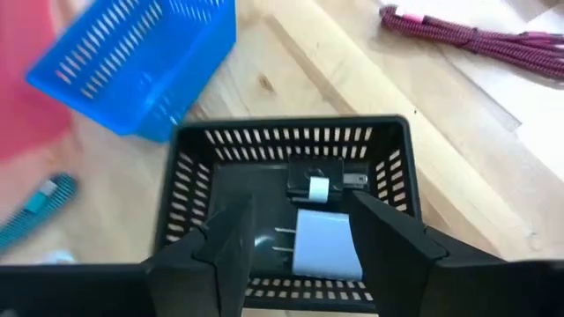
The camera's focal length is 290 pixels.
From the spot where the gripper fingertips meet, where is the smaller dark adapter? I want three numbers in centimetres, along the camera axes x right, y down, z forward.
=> (1.2, -0.3, 8.2)
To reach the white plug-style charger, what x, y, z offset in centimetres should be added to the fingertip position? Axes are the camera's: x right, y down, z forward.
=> (1.6, 3.7, 7.4)
